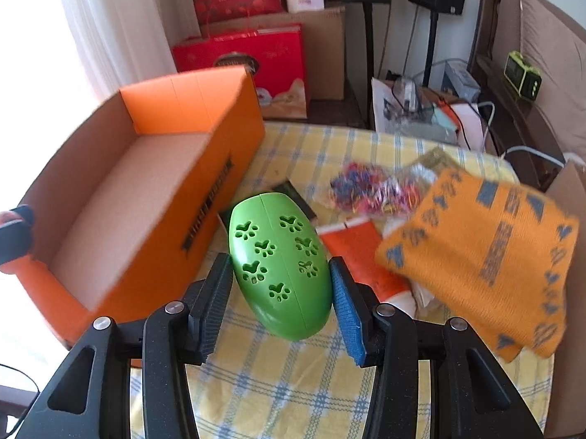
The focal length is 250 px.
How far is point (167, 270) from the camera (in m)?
0.157
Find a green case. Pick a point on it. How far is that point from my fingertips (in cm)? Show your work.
Where the fingertips would meet: pixel (281, 264), depth: about 12.9 cm
Green case: pixel (277, 254), depth: about 10.3 cm
Forward = object depth - fingertip depth = 10.3 - 12.9 = -2.6 cm
Right of the fingertips: about -0.2 cm
Down from the fingertips: about -1.1 cm
Total distance = sqrt(forward^2 + right^2 + down^2) = sqrt((-2.6)^2 + (-0.2)^2 + (-1.1)^2) = 2.8 cm
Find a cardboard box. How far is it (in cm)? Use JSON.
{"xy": [323, 29], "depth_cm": 52.7}
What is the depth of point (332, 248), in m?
0.200
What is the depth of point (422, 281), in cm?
11.4
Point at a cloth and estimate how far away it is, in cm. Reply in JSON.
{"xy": [266, 394], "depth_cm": 14.2}
